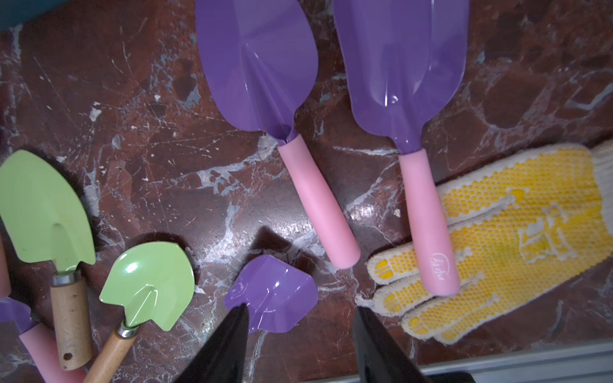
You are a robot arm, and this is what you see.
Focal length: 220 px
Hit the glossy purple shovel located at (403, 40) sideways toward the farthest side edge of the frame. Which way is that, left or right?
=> left
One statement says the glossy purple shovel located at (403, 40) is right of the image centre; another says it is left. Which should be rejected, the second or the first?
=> the second
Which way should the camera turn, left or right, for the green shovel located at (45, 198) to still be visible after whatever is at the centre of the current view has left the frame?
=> left
